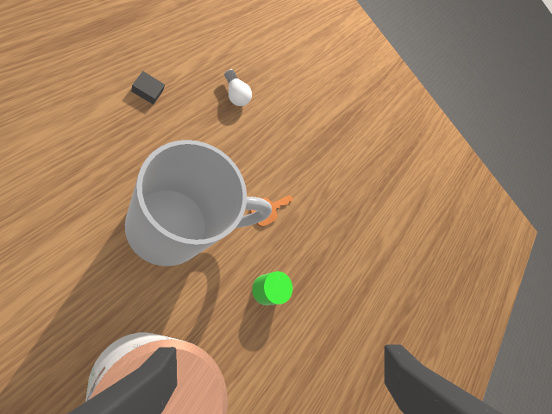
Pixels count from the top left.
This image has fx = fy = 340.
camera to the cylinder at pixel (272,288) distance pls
12.0 inches
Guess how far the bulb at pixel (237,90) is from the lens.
14.0 inches
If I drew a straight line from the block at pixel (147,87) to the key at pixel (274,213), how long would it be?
6.8 inches
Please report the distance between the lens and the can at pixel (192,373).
6.7 inches
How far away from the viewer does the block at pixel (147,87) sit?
12.7 inches
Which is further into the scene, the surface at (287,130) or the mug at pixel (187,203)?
The surface at (287,130)
